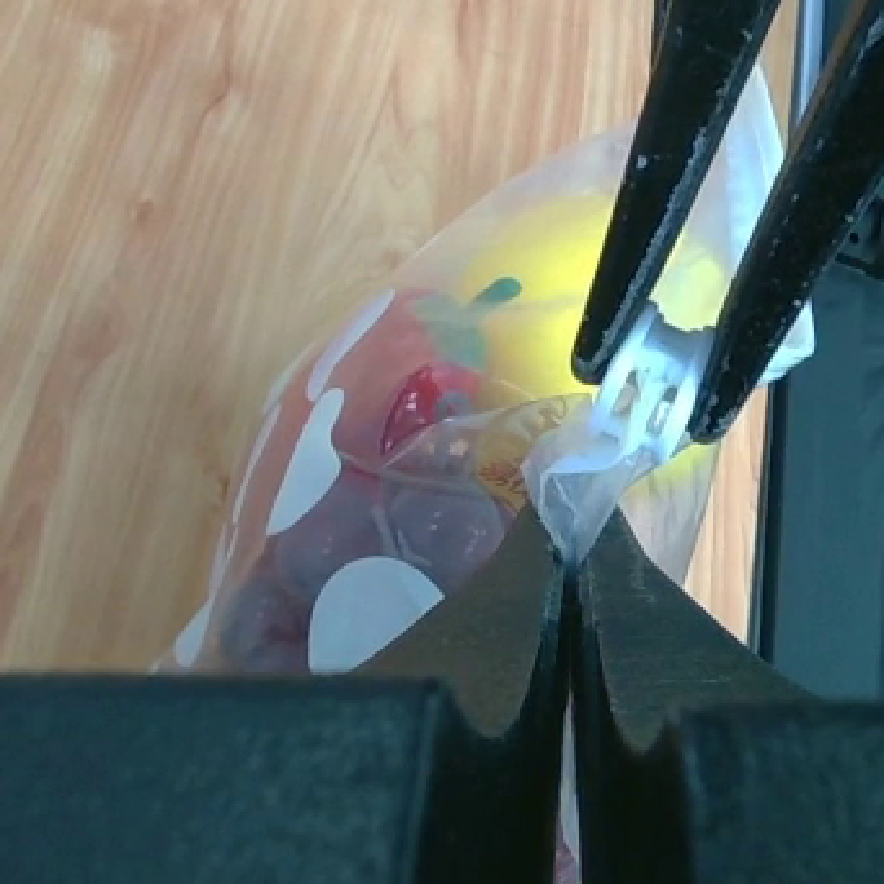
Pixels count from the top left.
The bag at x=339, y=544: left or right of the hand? left
